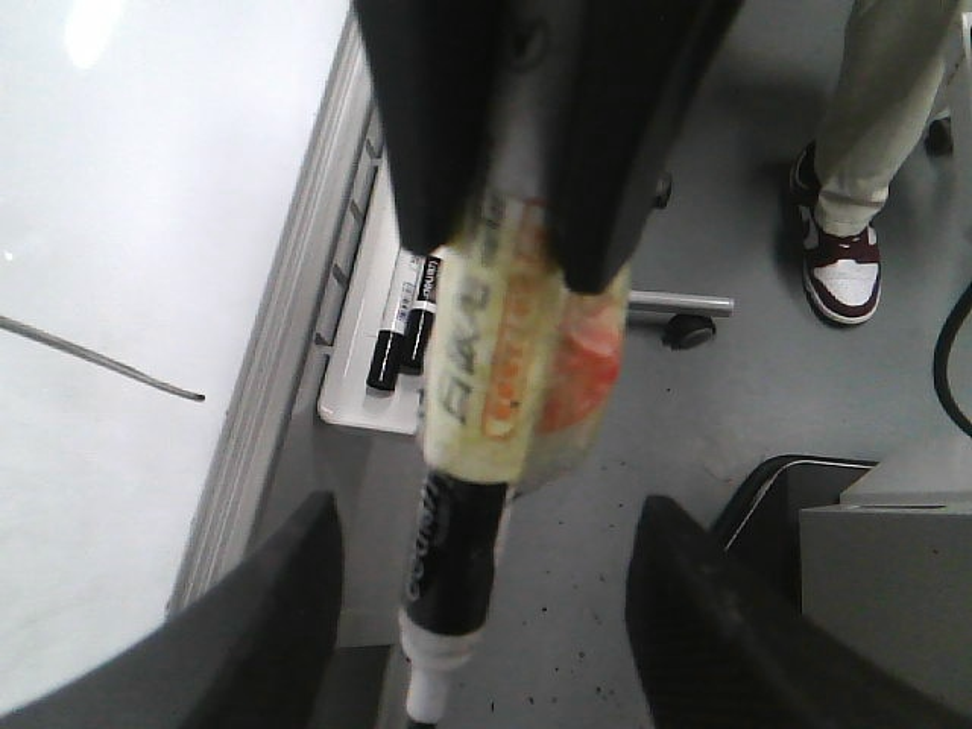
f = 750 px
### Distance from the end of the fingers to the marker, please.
0.7 cm

